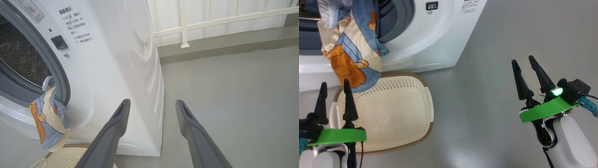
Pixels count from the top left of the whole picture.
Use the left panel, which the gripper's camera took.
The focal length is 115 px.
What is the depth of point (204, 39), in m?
0.892
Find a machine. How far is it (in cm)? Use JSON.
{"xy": [121, 58], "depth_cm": 18.5}
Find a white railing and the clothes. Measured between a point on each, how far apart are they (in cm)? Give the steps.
White railing: pixel (184, 28), depth ≈ 77.0 cm
Clothes: pixel (46, 121), depth ≈ 28.3 cm
Offset across the image ≈ 69.0 cm
Depth offset = 77.0 - 28.3 = 48.7 cm
Total distance = sqrt(offset across the image^2 + depth offset^2) = sqrt(69.0^2 + 48.7^2) = 84.5 cm
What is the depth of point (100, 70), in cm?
18.1
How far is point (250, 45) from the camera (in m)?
0.717
